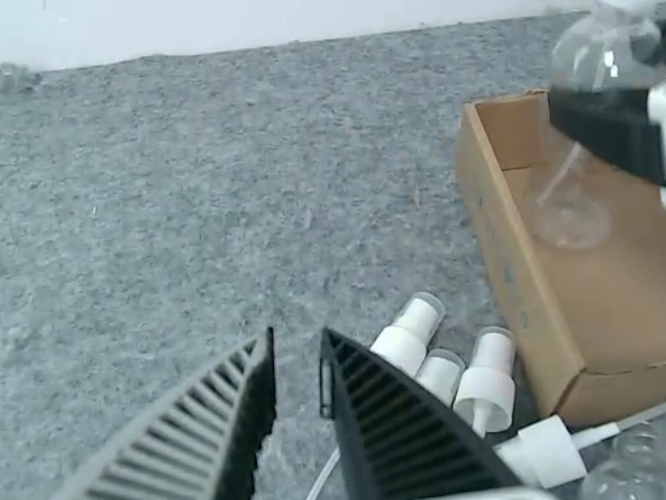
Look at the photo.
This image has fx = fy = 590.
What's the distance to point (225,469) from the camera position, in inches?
around 3.5 inches
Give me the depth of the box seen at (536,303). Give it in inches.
around 10.2 inches
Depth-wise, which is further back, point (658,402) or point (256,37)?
point (256,37)
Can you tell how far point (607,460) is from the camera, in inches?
around 9.7 inches
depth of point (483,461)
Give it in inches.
around 3.5 inches
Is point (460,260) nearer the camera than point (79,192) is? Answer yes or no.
yes
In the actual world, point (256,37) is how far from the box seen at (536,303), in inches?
around 14.5 inches
